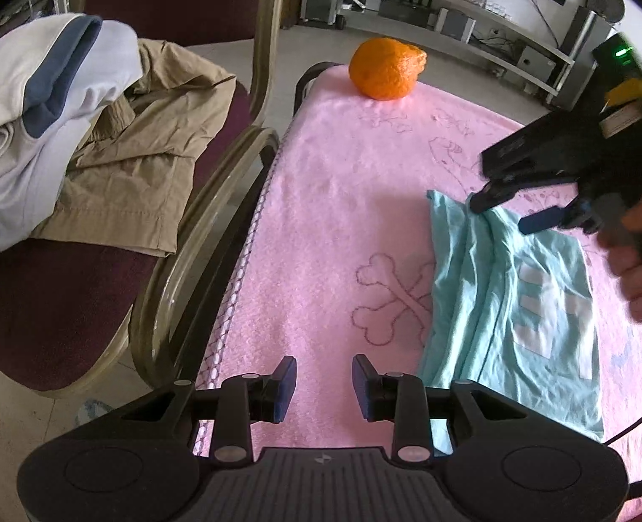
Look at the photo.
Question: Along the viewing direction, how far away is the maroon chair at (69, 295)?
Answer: ~146 mm

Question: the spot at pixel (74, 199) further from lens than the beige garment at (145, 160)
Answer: no

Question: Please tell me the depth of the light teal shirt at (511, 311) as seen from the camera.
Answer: ~224 mm

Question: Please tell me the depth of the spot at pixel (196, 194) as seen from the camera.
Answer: ~235 mm

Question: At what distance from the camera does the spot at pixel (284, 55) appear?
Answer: ~1358 mm

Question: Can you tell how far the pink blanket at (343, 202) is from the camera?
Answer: ~276 mm

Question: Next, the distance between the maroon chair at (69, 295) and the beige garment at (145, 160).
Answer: ~110 mm

